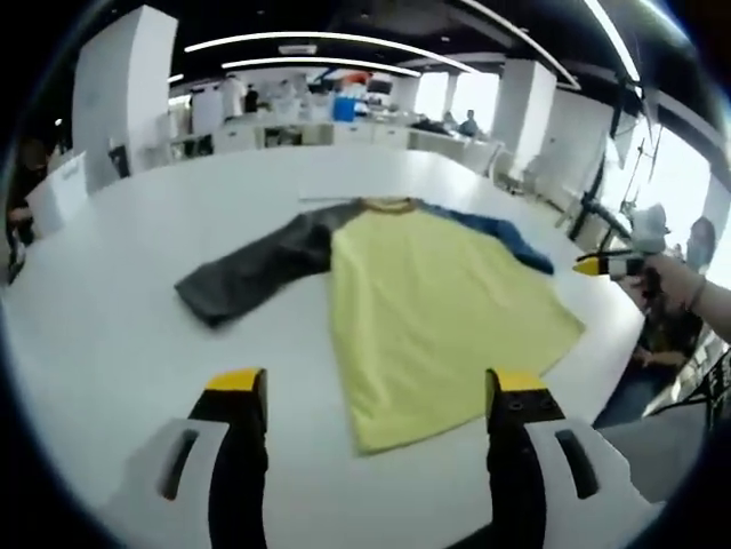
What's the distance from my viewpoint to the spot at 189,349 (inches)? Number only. 7.3
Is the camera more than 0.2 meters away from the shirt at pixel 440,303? Yes
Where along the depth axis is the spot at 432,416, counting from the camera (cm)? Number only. 17.7
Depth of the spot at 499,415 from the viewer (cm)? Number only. 7.3
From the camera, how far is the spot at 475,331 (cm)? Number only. 26.1
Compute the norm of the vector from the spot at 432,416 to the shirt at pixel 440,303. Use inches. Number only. 5.7
